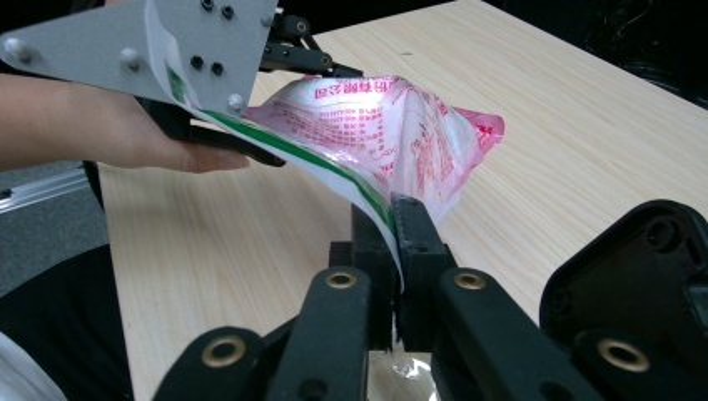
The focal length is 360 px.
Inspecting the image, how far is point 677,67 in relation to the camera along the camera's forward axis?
141.0cm

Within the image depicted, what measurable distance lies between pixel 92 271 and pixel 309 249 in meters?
0.237

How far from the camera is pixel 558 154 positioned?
354 mm

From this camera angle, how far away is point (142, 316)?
0.247 m

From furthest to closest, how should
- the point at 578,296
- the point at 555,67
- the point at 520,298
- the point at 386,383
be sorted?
1. the point at 555,67
2. the point at 520,298
3. the point at 386,383
4. the point at 578,296

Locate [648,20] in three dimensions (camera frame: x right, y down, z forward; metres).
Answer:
(1.249, -0.757, 1.525)

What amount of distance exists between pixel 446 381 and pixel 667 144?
16.97 inches

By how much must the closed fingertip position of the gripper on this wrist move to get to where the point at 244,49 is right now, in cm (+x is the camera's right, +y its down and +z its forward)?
(-5.2, -6.7, 3.2)

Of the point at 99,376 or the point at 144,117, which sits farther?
the point at 99,376

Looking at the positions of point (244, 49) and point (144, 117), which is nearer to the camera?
point (244, 49)

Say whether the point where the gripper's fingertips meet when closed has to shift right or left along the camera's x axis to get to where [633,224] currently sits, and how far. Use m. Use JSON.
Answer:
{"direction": "right", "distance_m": 0.082}

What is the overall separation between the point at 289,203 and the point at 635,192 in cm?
30.7

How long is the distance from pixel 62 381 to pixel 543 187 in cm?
43.5

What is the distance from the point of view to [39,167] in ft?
4.076

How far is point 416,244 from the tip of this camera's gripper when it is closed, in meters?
0.031

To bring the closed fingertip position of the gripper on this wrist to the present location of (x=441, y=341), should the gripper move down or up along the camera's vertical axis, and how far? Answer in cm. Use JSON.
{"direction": "down", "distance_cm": 2.3}

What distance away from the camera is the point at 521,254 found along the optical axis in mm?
279

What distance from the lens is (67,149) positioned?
0.708 feet

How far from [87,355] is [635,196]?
0.493 meters

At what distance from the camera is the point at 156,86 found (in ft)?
0.403

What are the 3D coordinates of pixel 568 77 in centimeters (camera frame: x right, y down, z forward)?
(26.6, -15.1, 44.6)

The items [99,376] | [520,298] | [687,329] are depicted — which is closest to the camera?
[687,329]

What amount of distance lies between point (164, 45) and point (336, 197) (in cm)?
20.6

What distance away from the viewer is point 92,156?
8.46 inches

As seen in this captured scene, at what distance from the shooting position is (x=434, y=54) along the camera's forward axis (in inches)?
19.08

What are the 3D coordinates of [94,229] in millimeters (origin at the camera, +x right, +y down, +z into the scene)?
(-774, 89, 1076)

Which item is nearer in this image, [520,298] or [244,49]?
[244,49]
